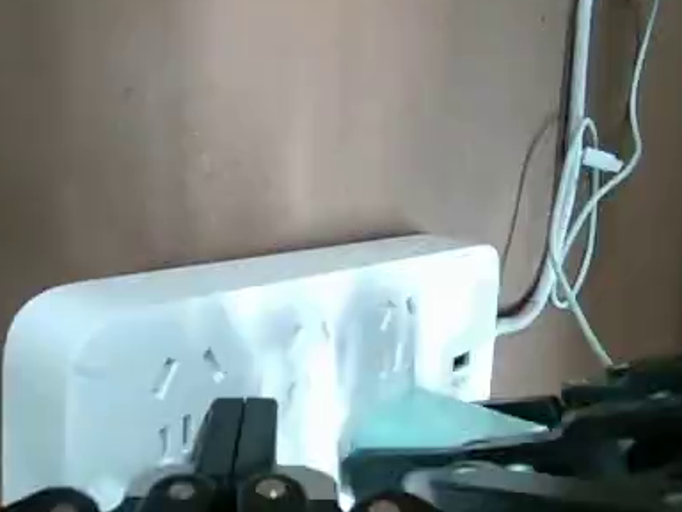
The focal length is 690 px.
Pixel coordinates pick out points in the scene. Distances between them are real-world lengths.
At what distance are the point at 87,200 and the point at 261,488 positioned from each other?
7.9cm

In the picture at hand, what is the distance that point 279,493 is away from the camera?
0.11 meters

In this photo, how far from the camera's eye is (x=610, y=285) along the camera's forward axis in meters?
0.49

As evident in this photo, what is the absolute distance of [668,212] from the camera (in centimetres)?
59.1

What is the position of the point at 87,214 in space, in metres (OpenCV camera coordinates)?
(-0.058, -0.010, 0.154)

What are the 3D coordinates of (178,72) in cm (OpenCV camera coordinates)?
(-4.1, -4.6, 16.8)

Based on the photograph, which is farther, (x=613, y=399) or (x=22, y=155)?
(x=613, y=399)

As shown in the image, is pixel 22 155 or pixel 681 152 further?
pixel 681 152

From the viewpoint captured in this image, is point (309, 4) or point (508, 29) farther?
point (508, 29)

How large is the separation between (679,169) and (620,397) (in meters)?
0.47

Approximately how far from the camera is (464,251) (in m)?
0.25

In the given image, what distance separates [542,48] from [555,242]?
4.04 inches

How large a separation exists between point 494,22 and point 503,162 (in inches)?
2.52

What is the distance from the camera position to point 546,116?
1.170 feet

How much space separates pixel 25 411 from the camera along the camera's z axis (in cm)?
13.8

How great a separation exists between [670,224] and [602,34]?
25.4 centimetres

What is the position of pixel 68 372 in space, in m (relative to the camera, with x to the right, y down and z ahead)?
(-0.053, 0.023, 0.131)

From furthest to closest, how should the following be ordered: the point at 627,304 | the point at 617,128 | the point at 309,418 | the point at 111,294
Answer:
the point at 627,304, the point at 617,128, the point at 309,418, the point at 111,294

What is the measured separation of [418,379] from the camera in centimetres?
23.1

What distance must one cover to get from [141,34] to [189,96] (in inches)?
0.81

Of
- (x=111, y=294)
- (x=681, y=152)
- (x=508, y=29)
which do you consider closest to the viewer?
(x=111, y=294)

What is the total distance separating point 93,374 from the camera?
134mm

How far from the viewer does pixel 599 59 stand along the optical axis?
0.41 m
